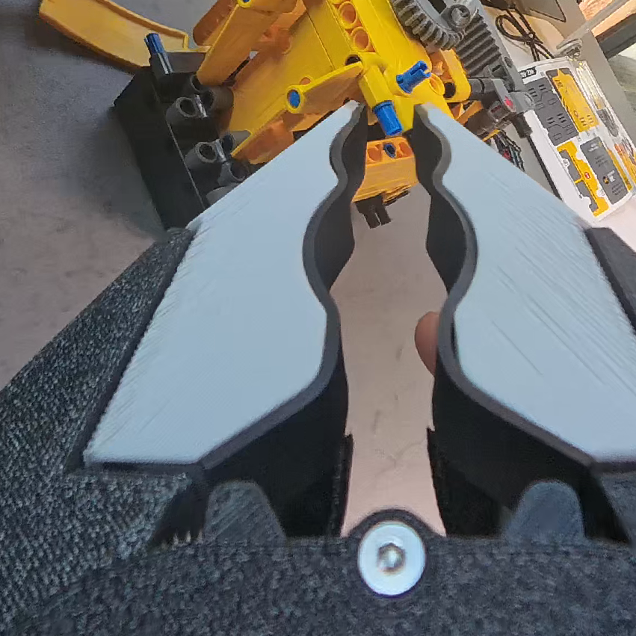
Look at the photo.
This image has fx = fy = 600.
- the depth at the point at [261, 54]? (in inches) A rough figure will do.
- Approx. 7in
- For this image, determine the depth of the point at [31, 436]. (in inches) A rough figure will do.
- Approx. 3in
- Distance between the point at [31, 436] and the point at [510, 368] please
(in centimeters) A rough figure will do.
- Approx. 5cm
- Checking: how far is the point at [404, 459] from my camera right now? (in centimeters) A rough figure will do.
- Approx. 25cm
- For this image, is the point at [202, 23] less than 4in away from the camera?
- No
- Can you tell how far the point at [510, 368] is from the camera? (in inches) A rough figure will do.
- Approx. 3in
